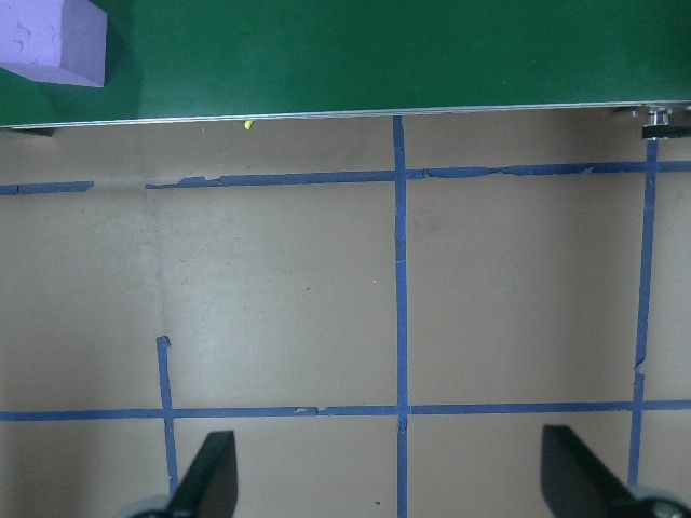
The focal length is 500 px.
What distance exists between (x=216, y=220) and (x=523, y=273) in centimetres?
30.8

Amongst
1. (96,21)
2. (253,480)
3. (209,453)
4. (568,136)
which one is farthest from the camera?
(253,480)

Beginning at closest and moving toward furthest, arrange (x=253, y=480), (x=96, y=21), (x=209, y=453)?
(x=209, y=453) → (x=96, y=21) → (x=253, y=480)

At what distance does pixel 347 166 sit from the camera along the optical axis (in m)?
0.48

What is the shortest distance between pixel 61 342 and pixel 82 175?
17.6cm

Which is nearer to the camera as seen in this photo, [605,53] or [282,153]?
[605,53]

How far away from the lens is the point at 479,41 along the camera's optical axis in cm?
39.5

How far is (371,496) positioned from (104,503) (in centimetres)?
29.3

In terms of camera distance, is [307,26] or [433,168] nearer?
[307,26]

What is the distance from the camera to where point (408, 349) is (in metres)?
0.51

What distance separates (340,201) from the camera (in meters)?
0.49

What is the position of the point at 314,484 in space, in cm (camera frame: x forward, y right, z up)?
(53.3, -3.8, -24.1)

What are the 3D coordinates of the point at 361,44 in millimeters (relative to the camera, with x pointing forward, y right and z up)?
(398, 9, 170)

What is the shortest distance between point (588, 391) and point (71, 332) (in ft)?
1.76

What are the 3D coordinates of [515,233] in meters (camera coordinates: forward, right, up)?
(0.489, 0.162, 0.024)

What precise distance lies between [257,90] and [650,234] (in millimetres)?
393

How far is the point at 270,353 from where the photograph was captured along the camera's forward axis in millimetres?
514

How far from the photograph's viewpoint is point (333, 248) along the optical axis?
0.50m

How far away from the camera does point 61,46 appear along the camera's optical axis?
355 mm

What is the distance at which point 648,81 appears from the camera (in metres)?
0.40

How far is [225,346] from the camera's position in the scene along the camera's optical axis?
0.51 meters

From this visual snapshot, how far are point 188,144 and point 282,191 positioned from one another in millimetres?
102
